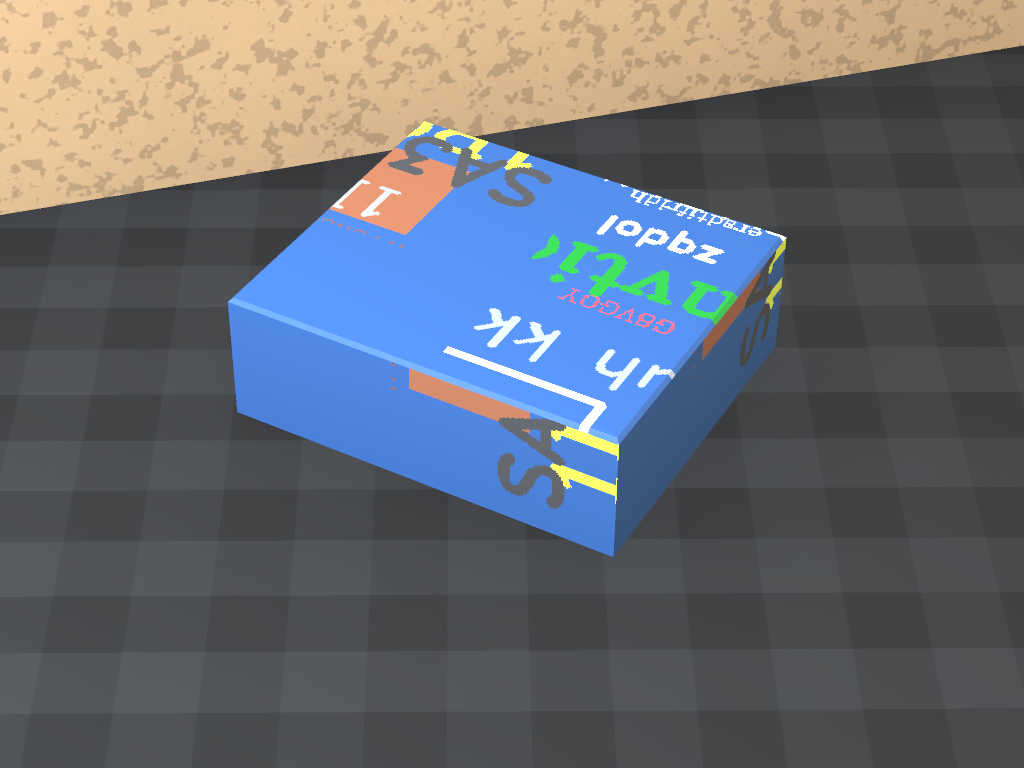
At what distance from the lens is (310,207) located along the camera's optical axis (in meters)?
0.516

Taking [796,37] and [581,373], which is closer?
[581,373]

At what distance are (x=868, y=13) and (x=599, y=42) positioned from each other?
0.217 ft

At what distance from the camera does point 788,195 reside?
0.521 metres

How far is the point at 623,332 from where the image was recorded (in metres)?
0.436

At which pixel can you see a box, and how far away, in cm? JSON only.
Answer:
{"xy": [510, 332], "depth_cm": 43.6}

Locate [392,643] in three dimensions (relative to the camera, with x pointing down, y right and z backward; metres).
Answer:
(0.046, -0.021, -0.414)

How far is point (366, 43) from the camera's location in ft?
1.673

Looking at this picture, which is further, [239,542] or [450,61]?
[450,61]

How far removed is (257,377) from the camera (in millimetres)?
452

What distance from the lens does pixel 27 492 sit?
44.4cm

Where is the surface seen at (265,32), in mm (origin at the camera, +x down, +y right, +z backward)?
(-75, -52, -501)

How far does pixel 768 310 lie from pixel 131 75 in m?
0.144

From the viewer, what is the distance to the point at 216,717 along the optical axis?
0.400 metres

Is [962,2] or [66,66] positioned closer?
[66,66]

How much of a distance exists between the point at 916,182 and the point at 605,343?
0.123 meters

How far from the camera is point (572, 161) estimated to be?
531mm

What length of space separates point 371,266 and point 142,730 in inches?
4.08
